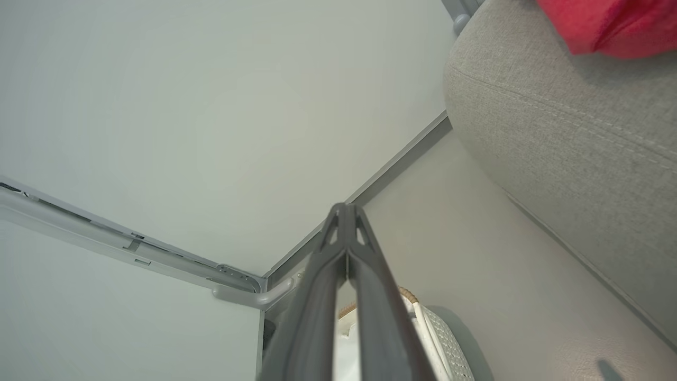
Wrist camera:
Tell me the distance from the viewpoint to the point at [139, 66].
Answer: about 504 mm
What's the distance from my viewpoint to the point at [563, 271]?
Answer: about 397 mm
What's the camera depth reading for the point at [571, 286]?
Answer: about 380 mm
